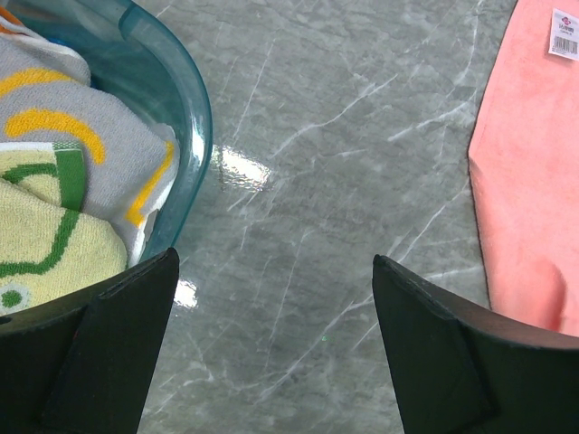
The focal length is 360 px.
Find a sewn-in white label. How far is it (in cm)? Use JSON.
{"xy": [564, 44], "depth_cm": 32.7}
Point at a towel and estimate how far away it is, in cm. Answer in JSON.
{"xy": [47, 169], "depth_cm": 20.8}
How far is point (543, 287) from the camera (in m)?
0.33
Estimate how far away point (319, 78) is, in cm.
29.6
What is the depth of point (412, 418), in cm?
10.0
